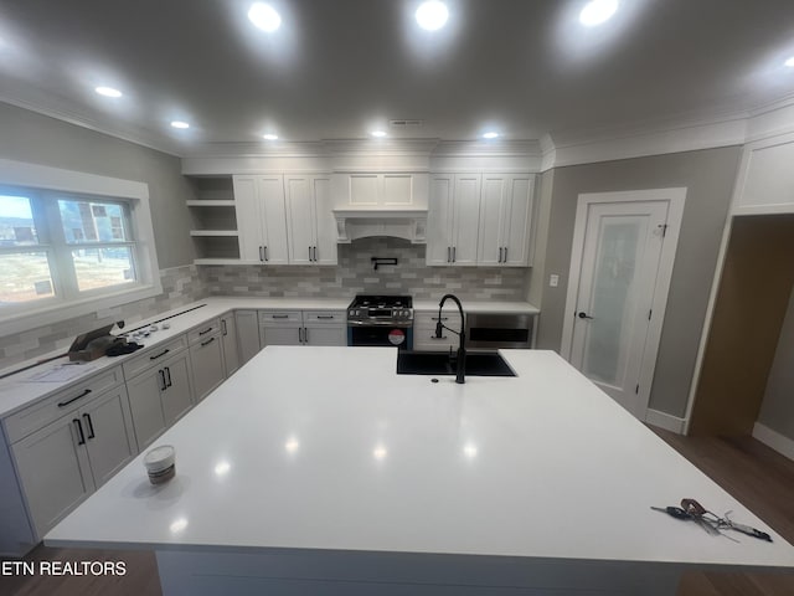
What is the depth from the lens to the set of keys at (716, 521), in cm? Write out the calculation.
Edge pixels: (650, 507), (772, 541)
Actual span across the line of sight ≈ 35.9 cm
Apparent span = √((772 - 650)² + (541 - 507)²) = 127 px
Focal length ≈ 300 px
Depth = focal length × actual span / apparent span = 300 × 35.9 / 127 = 84.8 cm
